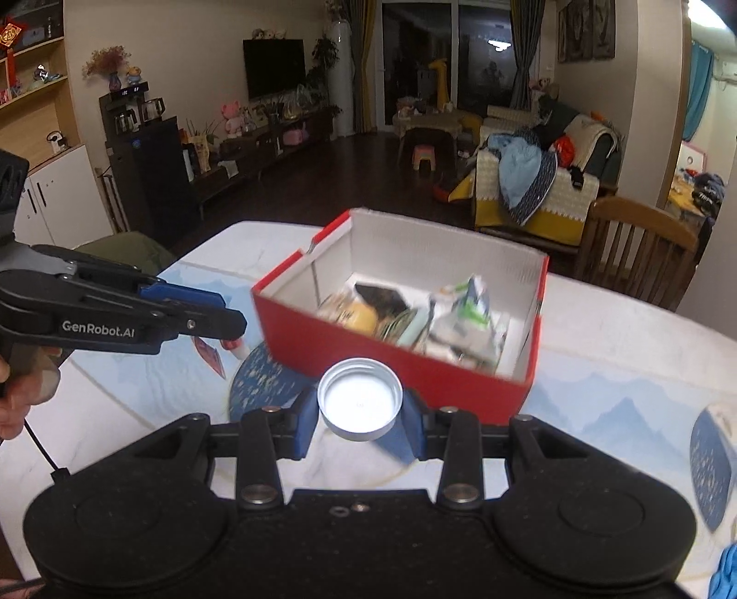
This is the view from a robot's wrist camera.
Q1. Nearer to camera: the spot at 263,220, or the spot at 310,175?
A1. the spot at 263,220

Q2. distance camera the spot at 277,109
Report lengths in feet. A rough figure will do. Write numbers in words.
A2. eleven feet

Q3. Is the spot at 194,178 farther from the camera than the spot at 144,408?
A3. yes

Q4. Depth to the spot at 102,114, please. Report lengths in feet. A rough figure will do. Write numbers in words.
A4. five feet

Q5. how far is it the spot at 194,178 to the spot at 102,114
Report lengths in feet. A rough figure will do. Write numbers in words.
A5. three feet

